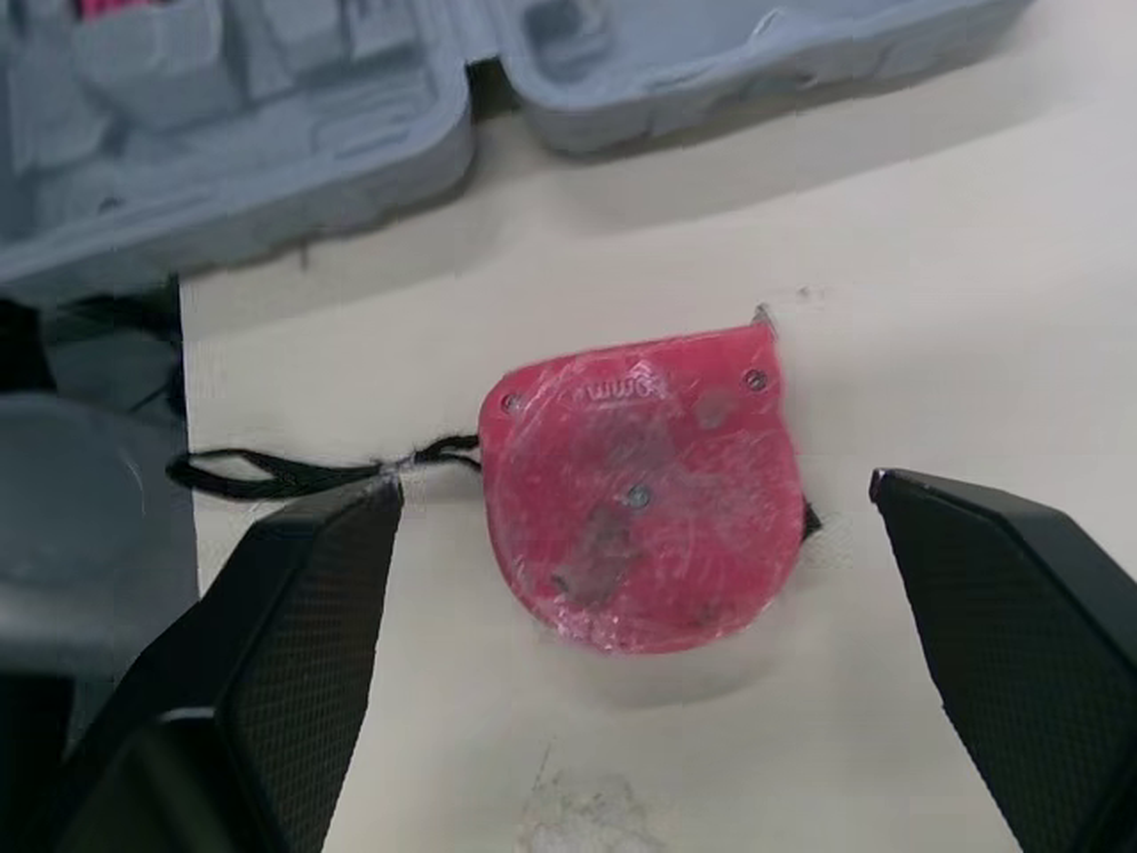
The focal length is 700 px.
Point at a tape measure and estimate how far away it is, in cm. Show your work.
Position in the image: (649, 482)
Edges: (488, 534), (796, 463)
Size in pixels = sqrt((796 - 488)^2 + (534 - 463)^2) = 316 px
Physical size: about 5.4 cm
Distance = focal length * physical size / size in pixels = 700 * 5.4 / 316 = 12.0 cm
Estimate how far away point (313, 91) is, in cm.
15.3
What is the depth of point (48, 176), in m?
0.16
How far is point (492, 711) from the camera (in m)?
0.12
